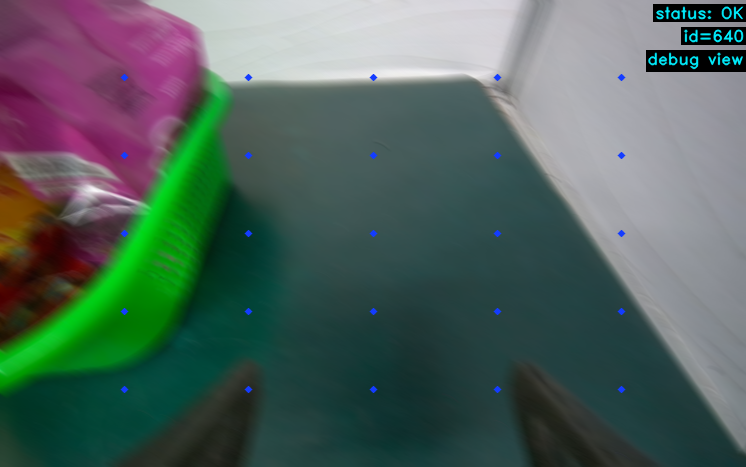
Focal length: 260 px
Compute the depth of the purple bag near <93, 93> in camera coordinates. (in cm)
about 14.3 cm
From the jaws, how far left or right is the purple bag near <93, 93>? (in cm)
15.9 cm left
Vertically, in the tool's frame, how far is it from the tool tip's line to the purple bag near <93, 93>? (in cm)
8.6 cm up
